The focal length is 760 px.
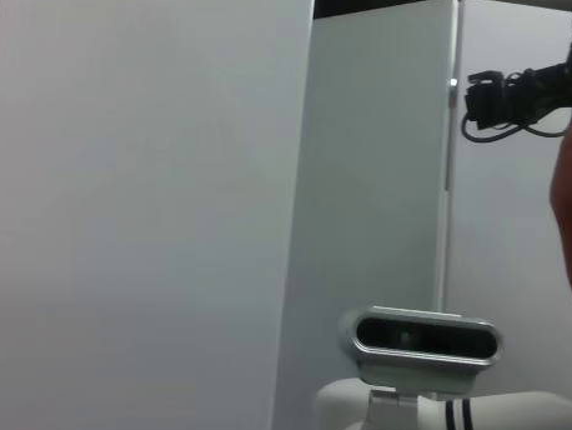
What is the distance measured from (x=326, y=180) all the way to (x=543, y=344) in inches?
17.88

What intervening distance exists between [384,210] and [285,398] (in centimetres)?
36.4

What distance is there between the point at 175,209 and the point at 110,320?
0.441 feet

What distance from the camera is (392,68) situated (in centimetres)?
138.6

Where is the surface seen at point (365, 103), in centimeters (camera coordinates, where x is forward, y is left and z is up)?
(139.1, -14.5, 20.5)

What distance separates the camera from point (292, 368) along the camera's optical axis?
131.9 centimetres

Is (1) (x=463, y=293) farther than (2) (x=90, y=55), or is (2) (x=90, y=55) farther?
(1) (x=463, y=293)

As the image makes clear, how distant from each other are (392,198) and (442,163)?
0.10 metres

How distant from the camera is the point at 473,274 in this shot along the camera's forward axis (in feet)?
4.17

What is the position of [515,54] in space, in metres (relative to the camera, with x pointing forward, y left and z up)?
(1.329, -0.395, 0.278)

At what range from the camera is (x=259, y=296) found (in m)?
0.81

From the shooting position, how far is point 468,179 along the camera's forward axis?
1305mm

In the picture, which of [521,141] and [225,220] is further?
[521,141]

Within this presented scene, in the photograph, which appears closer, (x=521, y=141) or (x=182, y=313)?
(x=182, y=313)

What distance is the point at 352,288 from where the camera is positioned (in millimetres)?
1312

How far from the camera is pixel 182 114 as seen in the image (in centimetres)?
83.8

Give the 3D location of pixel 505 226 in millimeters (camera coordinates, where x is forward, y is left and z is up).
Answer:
(1281, -364, -20)

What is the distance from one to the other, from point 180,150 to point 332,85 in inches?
25.81

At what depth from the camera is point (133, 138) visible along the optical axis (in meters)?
0.83

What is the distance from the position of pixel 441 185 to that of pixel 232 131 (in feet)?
1.85

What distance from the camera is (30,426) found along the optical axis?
29.77 inches
